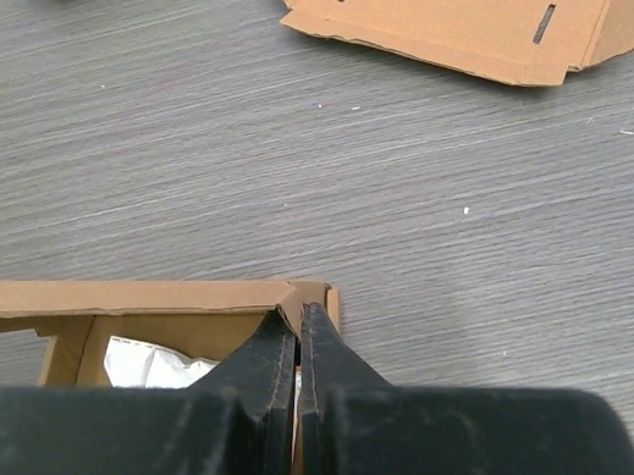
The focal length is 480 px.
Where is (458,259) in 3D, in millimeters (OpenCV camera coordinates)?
(67, 11, 228)

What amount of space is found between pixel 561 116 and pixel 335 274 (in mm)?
150

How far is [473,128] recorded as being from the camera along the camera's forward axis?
26.4 cm

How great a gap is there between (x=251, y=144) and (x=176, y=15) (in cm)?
14.2

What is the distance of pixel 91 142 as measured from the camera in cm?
29.9

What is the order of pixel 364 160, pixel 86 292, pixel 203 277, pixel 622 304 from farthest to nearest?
pixel 364 160 > pixel 203 277 > pixel 622 304 > pixel 86 292

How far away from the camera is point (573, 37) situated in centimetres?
27.5

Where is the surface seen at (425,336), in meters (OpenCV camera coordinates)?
(0.048, 0.044, 0.213)

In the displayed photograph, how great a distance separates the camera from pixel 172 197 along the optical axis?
0.270m

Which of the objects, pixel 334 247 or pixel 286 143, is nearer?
pixel 334 247

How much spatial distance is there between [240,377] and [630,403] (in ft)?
0.582

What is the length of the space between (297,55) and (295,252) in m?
0.142

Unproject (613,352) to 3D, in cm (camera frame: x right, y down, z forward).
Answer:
(12.4, 4.8, 19.9)

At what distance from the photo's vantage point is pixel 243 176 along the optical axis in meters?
0.270

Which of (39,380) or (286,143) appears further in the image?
(286,143)

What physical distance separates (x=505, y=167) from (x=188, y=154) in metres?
0.177

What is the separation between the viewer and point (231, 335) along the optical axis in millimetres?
218

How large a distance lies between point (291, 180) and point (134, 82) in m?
0.142

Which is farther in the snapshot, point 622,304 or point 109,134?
point 109,134

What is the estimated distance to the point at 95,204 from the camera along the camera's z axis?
0.275 meters

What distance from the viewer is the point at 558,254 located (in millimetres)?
223

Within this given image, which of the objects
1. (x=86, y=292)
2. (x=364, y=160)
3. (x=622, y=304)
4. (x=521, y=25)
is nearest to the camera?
(x=86, y=292)

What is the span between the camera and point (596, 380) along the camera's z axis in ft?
0.637
